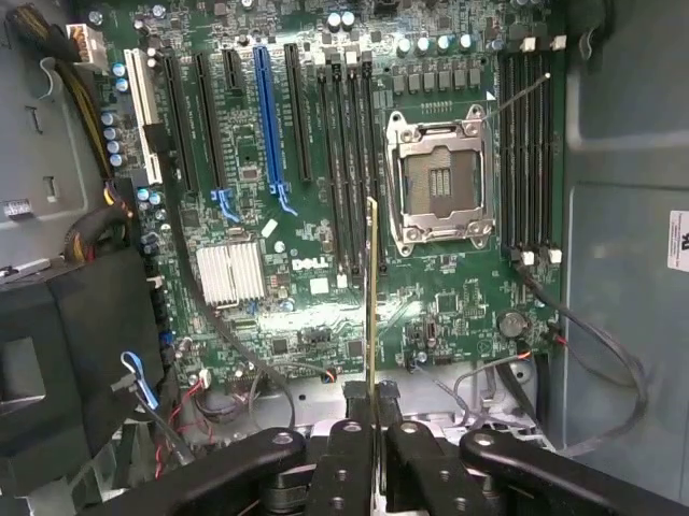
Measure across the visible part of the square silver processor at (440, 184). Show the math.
Real size ~ 8.3 cm
Opposite edges: (435, 123), (446, 240)
Size in pixels = sqrt((446 - 435)**2 + (240 - 123)**2) = 118 px
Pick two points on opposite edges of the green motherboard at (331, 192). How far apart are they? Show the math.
Real size ~ 30.5 cm
Opposite edges: (138, 192), (561, 192)
Size in pixels = 561 - 138 = 423 px
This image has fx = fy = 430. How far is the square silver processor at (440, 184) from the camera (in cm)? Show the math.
Distance from the camera = focal length * real size / size in pixels = 430 * 8.3 / 118 = 30.2 cm
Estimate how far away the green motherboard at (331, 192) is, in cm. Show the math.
Distance from the camera = focal length * real size / size in pixels = 430 * 30.5 / 423 = 31.0 cm
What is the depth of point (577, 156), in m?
0.29
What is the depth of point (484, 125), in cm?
29.7
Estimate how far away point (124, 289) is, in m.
0.26
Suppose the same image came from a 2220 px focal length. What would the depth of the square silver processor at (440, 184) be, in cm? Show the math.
Distance from the camera = focal length * real size / size in pixels = 2220 * 8.3 / 118 = 156.2 cm
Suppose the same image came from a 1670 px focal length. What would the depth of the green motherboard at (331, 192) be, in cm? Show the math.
Distance from the camera = focal length * real size / size in pixels = 1670 * 30.5 / 423 = 120.4 cm
